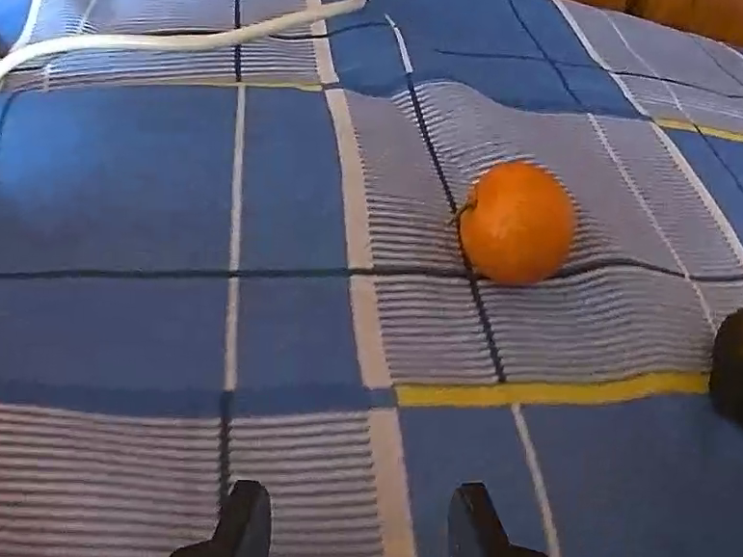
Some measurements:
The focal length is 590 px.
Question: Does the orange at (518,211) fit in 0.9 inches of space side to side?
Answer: Nope.

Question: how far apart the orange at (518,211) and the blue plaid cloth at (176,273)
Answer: It comes to 4 inches.

